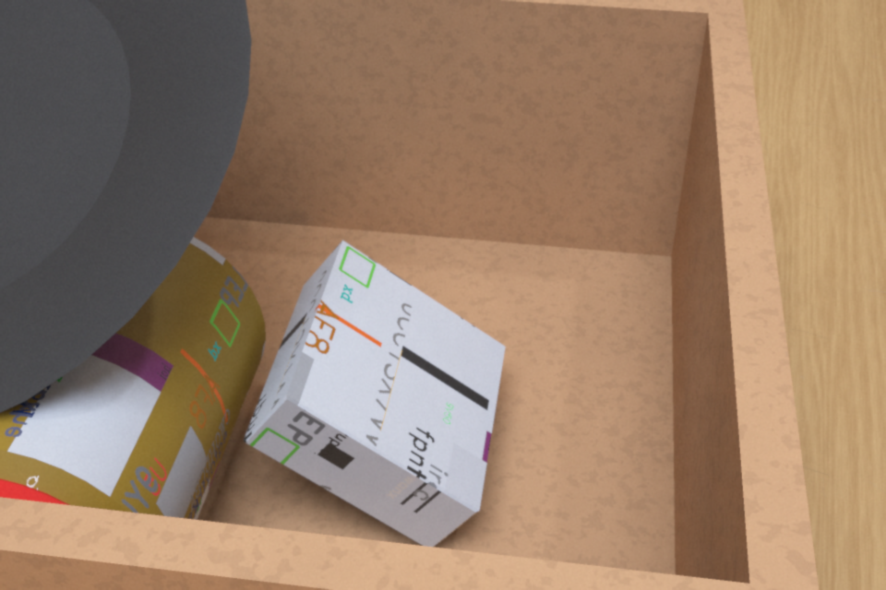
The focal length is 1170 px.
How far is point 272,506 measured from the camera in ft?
1.342

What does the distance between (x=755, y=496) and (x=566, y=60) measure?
255 mm

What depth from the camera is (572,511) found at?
0.407m

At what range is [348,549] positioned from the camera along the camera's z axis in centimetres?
24.7

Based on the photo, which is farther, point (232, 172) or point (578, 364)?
point (232, 172)

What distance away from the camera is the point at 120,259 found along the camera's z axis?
33.0 cm

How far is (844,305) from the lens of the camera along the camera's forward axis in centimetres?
50.1

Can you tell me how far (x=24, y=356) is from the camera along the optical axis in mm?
325

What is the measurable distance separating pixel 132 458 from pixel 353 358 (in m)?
0.085

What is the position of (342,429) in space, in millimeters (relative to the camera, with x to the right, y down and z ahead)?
(-31, 42, 364)

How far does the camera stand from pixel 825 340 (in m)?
0.483

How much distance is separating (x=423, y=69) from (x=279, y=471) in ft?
0.578

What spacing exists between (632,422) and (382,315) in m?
0.106

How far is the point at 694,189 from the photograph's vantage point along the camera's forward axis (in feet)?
1.447

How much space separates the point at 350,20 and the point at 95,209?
166 millimetres

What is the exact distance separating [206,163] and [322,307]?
78 mm

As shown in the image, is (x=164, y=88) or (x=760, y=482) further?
(x=164, y=88)

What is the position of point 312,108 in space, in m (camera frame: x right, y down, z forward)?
(-0.056, -0.080, 0.503)

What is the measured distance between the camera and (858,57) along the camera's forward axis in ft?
2.231

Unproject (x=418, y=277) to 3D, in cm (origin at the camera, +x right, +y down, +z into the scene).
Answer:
(-1.1, -0.8, 51.2)

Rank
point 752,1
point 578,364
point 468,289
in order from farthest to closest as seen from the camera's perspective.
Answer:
point 752,1
point 468,289
point 578,364

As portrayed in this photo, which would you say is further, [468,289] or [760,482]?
[468,289]

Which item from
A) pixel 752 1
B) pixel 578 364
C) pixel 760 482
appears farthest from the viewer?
pixel 752 1
